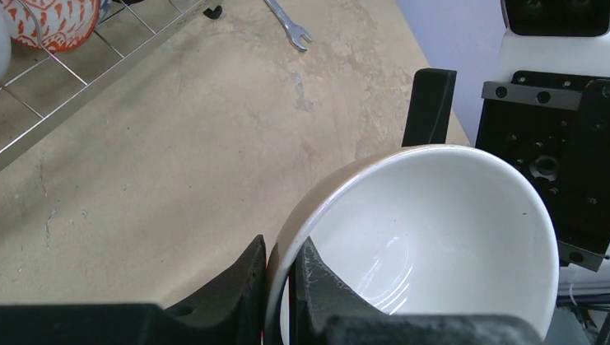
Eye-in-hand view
the spot at (520, 104) camera range:
192 mm
camera range to the spot at (345, 60):
524 mm
farther one between the spot at (295, 147) and the spot at (122, 207):
the spot at (295, 147)
the spot at (579, 146) depth value:
167 mm
